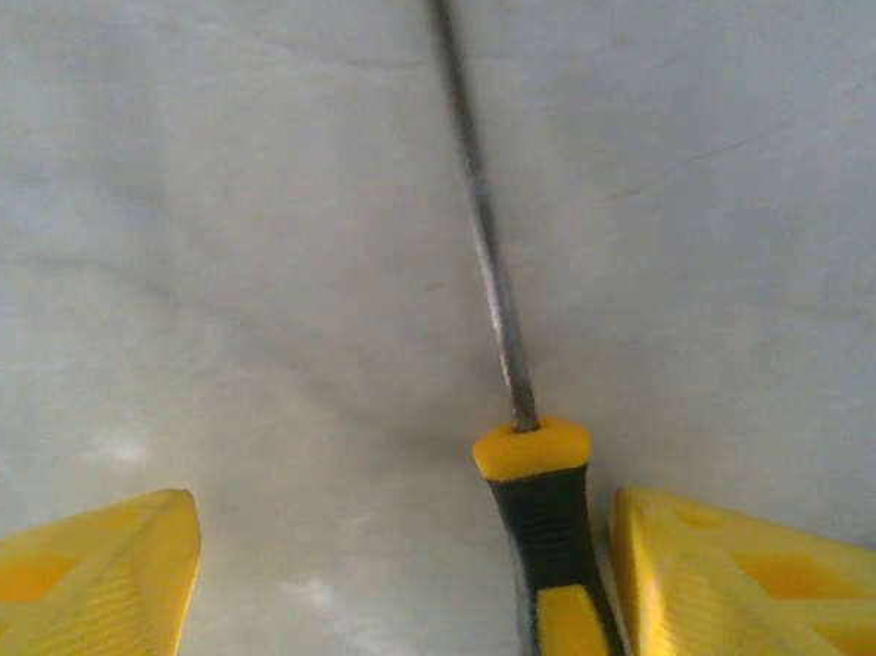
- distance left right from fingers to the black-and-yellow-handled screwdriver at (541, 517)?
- 2.1 centimetres right.
